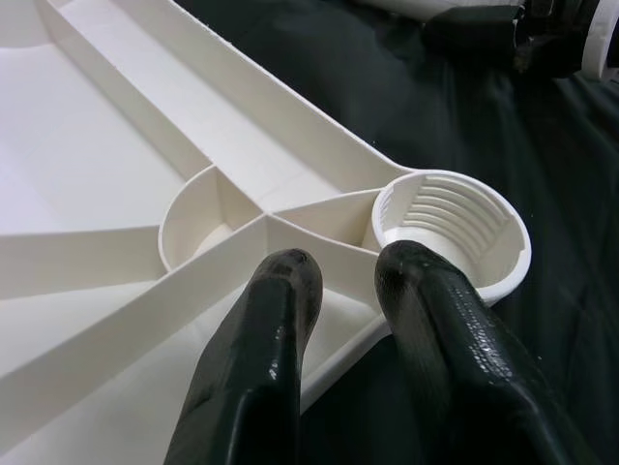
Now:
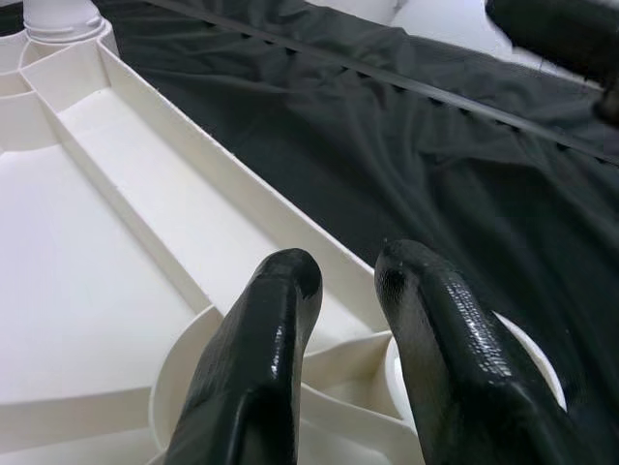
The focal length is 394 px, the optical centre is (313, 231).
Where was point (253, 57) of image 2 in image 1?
out of view
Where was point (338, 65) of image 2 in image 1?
out of view
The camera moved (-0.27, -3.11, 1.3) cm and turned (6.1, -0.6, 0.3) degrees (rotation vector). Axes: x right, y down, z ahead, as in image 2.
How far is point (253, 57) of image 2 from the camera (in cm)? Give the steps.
In image 1: out of view, so can't triangulate
Depth by eye: about 35.6 cm
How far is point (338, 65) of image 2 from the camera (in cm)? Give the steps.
In image 1: out of view, so can't triangulate
Depth by eye: about 35.5 cm
